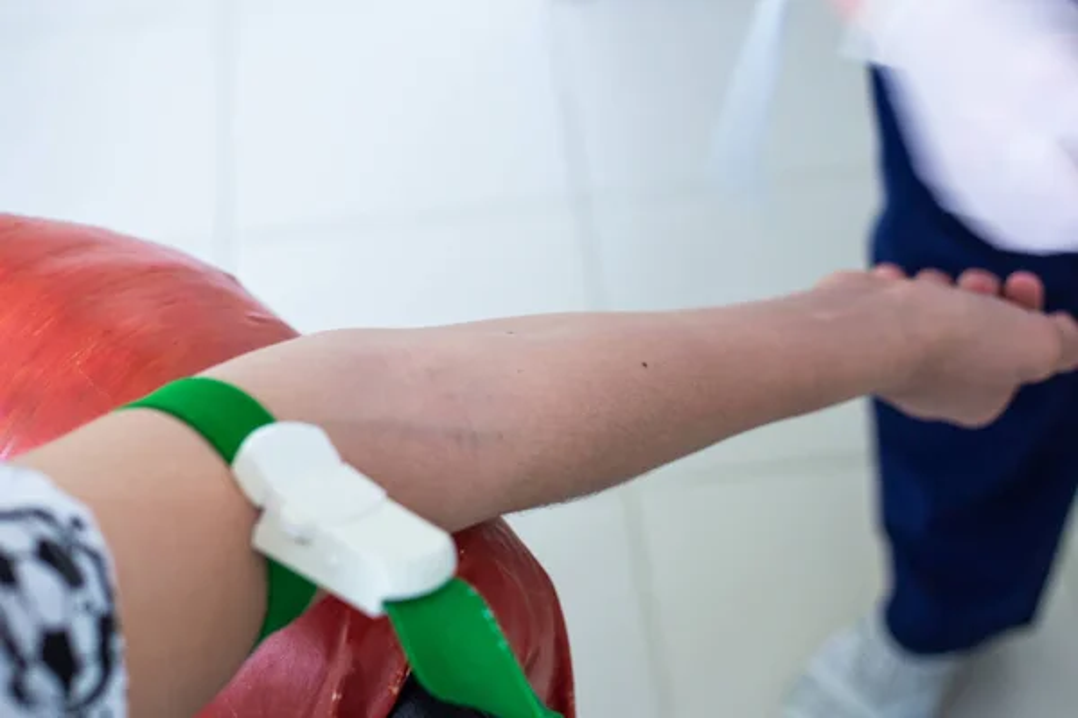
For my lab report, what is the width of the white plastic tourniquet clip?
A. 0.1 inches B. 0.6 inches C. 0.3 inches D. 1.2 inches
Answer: D
